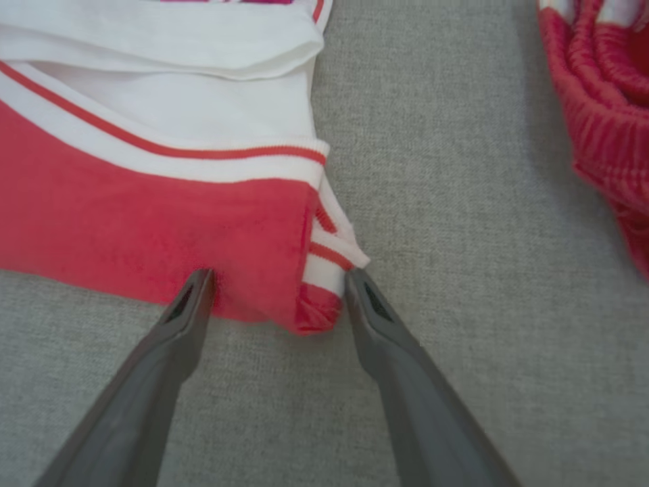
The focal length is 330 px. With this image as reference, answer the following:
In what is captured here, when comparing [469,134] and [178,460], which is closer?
[178,460]

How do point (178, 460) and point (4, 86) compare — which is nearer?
point (178, 460)

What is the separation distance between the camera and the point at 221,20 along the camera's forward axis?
0.384 ft

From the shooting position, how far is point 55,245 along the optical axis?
3.97 inches

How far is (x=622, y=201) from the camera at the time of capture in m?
0.096

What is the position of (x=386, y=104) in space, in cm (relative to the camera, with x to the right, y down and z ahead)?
(2.2, -5.1, 12.6)

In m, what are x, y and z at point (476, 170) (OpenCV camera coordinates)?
(0.051, -0.024, 0.117)

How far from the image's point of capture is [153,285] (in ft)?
0.327

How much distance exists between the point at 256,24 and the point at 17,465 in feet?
0.546

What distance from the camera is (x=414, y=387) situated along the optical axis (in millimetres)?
69

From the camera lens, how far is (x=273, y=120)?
113 millimetres

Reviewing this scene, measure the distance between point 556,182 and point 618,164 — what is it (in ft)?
0.089

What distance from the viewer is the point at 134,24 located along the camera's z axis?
0.112m

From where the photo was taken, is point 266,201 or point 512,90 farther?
point 512,90

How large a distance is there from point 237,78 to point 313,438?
0.395 ft

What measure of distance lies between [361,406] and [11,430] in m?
0.108

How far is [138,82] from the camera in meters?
0.115

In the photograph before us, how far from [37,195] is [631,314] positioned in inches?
7.62

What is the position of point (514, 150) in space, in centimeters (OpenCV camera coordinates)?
(6.5, -3.2, 12.1)

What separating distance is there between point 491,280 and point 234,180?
0.277 feet

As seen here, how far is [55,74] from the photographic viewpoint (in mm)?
113
